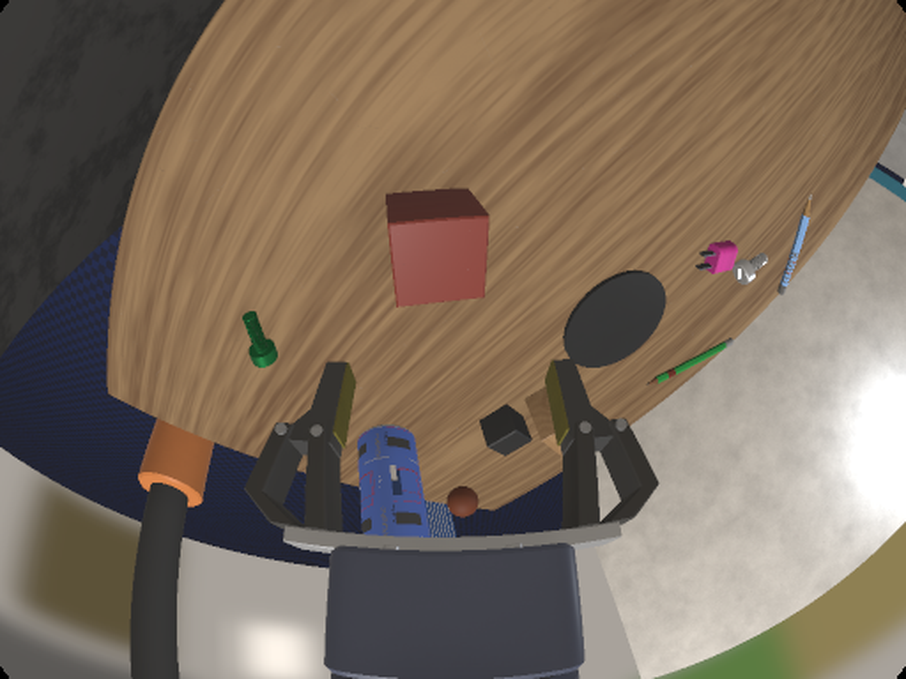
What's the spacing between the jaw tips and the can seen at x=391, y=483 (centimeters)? The fingertips are 14.9cm from the can seen at x=391, y=483.
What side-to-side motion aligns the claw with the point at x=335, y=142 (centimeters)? 5.5cm to the left or so.
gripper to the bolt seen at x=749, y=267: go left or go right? Pretty sure it's right.
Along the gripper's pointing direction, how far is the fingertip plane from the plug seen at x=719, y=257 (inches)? The plug seen at x=719, y=257 is 4.2in ahead.
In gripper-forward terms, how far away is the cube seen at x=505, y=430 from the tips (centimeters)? Approx. 4.8cm.
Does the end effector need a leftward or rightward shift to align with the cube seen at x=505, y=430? Right!
